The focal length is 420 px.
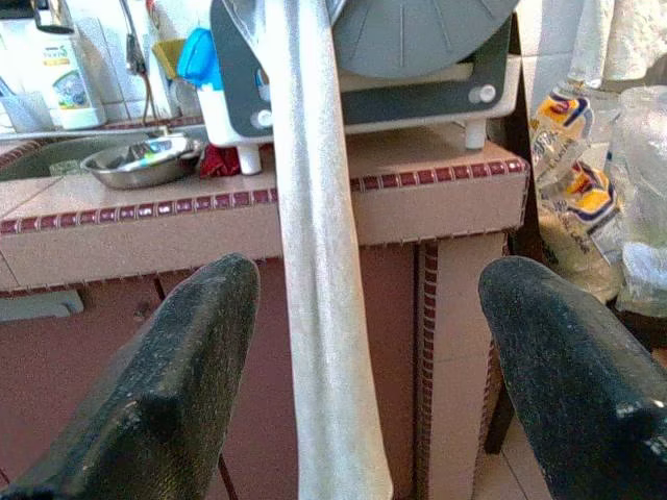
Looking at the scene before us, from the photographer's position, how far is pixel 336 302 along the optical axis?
0.43 metres

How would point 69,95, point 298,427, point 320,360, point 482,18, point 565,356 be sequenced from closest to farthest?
point 565,356, point 482,18, point 320,360, point 298,427, point 69,95

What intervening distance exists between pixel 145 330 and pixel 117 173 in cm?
46.4

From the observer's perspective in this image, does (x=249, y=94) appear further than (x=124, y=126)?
No

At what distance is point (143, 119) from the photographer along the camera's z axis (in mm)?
859

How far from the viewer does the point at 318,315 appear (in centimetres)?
45.1

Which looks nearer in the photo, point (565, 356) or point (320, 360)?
point (565, 356)

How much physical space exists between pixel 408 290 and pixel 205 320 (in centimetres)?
54.4

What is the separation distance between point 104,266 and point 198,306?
0.43 m

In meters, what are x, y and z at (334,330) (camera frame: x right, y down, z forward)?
(0.000, 0.091, 0.447)

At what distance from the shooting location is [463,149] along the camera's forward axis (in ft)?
1.64

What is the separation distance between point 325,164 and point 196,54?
0.796 ft

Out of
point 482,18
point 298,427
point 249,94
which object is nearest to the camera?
point 482,18

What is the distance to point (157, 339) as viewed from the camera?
6.5 cm

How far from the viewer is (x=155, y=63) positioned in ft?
2.68

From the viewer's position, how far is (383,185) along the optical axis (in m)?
0.44

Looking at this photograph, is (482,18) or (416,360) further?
(416,360)

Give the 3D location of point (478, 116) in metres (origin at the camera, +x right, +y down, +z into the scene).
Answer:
(0.156, -0.138, 0.452)

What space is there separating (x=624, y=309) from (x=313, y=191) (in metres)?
0.58

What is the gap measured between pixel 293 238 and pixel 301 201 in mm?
42

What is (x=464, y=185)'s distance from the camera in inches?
17.53

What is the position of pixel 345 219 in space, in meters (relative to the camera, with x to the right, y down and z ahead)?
(0.011, -0.024, 0.400)

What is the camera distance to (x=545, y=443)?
7.4cm
